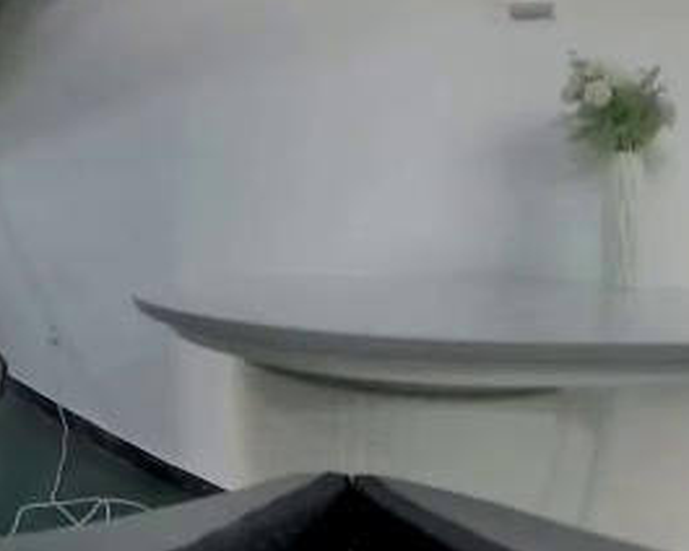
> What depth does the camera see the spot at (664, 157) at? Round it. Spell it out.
fifty-seven centimetres
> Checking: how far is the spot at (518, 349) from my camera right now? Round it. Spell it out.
fifteen centimetres
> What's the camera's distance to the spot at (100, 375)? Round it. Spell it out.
one hundred twenty-nine centimetres
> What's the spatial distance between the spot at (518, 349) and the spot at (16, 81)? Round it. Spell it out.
two hundred sixty-eight centimetres
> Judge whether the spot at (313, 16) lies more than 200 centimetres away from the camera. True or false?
false
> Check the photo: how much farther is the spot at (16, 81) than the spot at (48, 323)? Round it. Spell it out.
twenty-three centimetres
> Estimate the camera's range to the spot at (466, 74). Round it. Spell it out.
seventy-three centimetres
